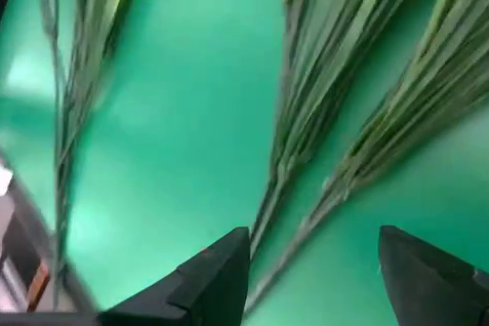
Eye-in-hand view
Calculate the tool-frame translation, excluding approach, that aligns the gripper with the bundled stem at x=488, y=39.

Move the gripper 5.6 cm to the right and 6.2 cm up.

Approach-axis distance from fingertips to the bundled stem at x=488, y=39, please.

The bundled stem at x=488, y=39 is 2.3 cm ahead.

